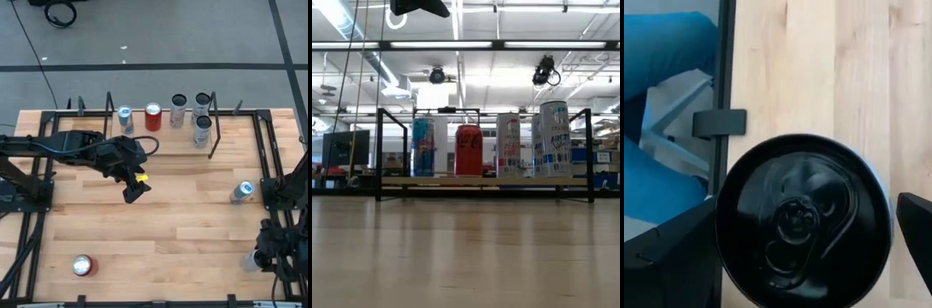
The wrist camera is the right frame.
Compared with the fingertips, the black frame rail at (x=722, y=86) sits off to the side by 0.080 metres left.
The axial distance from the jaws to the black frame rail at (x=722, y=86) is 0.194 metres.
